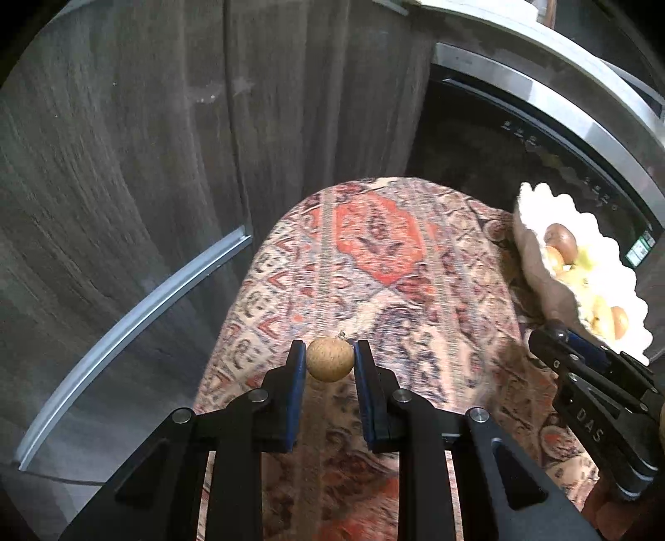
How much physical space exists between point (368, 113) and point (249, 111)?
0.811 feet

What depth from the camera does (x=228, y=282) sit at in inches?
13.69

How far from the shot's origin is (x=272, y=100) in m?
0.226

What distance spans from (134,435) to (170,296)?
0.314 meters

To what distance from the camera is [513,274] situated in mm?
236

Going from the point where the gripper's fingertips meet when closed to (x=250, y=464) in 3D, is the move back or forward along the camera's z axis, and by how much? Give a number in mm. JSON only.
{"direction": "back", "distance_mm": 83}

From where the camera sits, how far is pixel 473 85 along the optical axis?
30.8 centimetres

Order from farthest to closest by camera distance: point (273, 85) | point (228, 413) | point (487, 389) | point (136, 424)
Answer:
point (136, 424) > point (273, 85) > point (487, 389) > point (228, 413)

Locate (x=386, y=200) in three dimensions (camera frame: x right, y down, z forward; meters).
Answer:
(0.069, -0.099, 0.289)

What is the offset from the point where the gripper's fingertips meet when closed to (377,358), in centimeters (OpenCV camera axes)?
(3.5, 1.8, 4.3)

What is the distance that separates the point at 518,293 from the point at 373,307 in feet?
0.562

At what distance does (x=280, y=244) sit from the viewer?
0.770ft

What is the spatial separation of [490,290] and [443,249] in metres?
0.066

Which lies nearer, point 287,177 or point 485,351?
point 485,351

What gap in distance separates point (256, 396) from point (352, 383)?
10.1 centimetres

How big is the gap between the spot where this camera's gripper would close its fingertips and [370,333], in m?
0.063

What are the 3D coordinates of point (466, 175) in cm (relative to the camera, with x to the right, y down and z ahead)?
(29.0, -22.6, 44.6)

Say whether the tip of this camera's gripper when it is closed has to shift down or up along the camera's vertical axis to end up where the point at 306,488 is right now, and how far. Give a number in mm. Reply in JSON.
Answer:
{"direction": "down", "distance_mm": 89}

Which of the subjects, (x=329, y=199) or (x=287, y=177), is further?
(x=287, y=177)

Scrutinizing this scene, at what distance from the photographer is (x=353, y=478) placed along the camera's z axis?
123mm

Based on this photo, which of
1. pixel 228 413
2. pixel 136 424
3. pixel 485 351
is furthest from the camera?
pixel 136 424

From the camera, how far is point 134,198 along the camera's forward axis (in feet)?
0.567

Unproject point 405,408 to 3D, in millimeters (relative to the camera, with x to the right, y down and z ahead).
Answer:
(23, 38, 68)

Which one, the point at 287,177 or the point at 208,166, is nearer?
the point at 208,166

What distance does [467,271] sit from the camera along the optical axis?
0.232 meters

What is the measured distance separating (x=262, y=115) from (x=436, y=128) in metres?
0.375

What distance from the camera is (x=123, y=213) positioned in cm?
17.1
